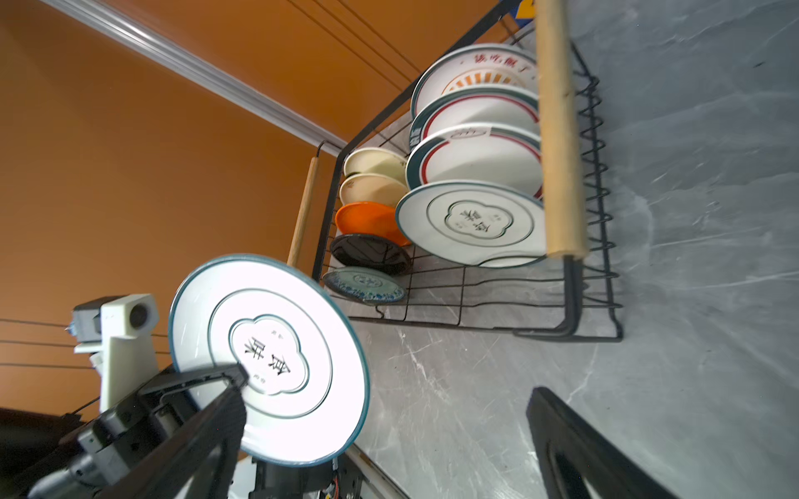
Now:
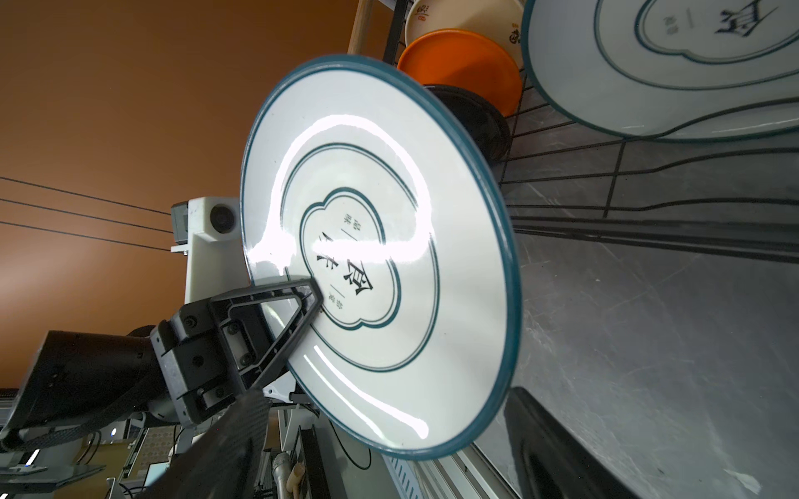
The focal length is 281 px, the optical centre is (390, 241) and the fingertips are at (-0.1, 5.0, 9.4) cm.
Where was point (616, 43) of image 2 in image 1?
[440, 226]
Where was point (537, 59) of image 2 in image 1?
[405, 227]
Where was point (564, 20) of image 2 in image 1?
[413, 217]
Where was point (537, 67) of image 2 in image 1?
[406, 231]
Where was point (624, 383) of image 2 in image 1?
[484, 414]
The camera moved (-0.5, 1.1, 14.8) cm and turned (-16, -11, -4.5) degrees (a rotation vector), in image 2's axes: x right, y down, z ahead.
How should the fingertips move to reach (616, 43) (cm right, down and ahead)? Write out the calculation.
Match in image 1: (440, 226)
Lens distortion: small
Without the rotation = (440, 226) rotated by (16, 11, 4.5) degrees = (508, 147)
Disparity in x = 508 - 616 = -108 px
Pixels from centre = 508 - 390 = 118 px
Depth = (focal length * move right - pixels from centre * move ahead) / disparity = (281 * (-0.5) - 118 * 14.8) / (-108) = (-140.5 - 1746.4) / (-108) = -1886.9 / (-108) = 17.5 cm
Right of the camera ≈ 14.2 cm
Down from the camera ≈ -11.6 cm
Offset = (right, down, depth) - fingertips = (14.2, -11.6, 17.5) - (-0.1, 5.0, 9.4) = (14.3, -16.6, 8.1) cm
Would the fingertips close on that exact spot? no
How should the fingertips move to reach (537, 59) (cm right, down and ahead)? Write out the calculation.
Match in image 1: (405, 227)
Lens distortion: small, but non-square pixels can throw off triangulation
Depth ≈ 19.4 cm
Right of the camera ≈ 10.3 cm
Down from the camera ≈ -11.8 cm
Offset = (right, down, depth) - fingertips = (10.3, -11.8, 19.4) - (-0.1, 5.0, 9.4) = (10.4, -16.8, 10.0) cm
Would the fingertips close on that exact spot? no
